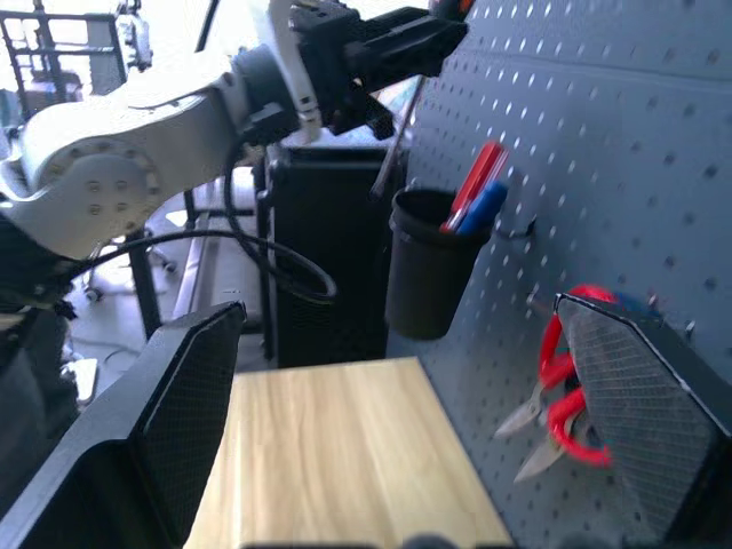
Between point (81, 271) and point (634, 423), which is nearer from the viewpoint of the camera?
point (634, 423)

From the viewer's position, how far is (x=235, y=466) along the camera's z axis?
1.444ft

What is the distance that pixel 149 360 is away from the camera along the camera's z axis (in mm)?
75

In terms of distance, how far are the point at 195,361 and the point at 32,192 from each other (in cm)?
18.1

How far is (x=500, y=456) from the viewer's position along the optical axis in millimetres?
401

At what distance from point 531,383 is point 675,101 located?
214 mm

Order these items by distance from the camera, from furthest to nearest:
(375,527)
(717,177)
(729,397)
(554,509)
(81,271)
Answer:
(375,527)
(554,509)
(81,271)
(717,177)
(729,397)

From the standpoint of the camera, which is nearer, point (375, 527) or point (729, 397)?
point (729, 397)

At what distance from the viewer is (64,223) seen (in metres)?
0.211

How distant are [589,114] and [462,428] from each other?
0.329m

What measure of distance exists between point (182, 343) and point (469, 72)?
42.7 cm

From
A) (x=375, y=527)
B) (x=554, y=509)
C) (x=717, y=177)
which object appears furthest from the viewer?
(x=375, y=527)

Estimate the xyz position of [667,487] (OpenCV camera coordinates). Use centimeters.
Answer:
(4.8, 3.3, 7.0)

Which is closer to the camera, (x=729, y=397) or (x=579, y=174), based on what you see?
(x=729, y=397)

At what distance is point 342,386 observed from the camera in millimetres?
548

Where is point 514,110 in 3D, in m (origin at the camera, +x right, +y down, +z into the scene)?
(0.121, -0.129, 0.353)

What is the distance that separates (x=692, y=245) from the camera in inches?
8.41

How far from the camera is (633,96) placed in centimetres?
24.6

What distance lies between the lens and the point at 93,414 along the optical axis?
6.5cm

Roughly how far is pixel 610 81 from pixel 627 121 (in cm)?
3.1

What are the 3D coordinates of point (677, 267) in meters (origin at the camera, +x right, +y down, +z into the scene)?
(0.158, -0.004, 0.221)

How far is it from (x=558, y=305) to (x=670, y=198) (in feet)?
0.541

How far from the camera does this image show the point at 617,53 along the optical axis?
10.12 inches
